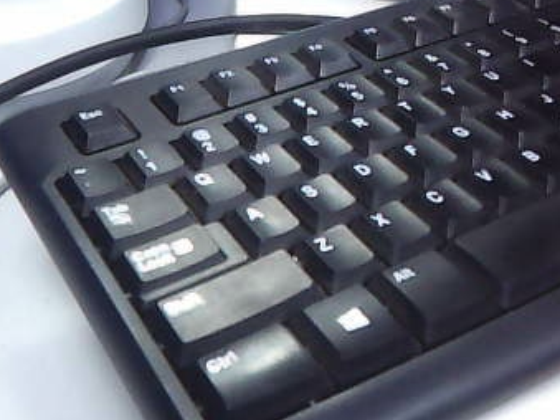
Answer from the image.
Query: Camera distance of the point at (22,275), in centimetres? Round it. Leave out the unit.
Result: 27
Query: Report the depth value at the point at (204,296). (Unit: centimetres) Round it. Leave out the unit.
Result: 18
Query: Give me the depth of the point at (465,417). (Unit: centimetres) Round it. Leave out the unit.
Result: 18
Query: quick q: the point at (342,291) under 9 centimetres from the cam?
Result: No
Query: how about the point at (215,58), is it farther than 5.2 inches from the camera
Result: Yes
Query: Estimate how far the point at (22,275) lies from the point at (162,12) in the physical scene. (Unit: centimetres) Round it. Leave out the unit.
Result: 22
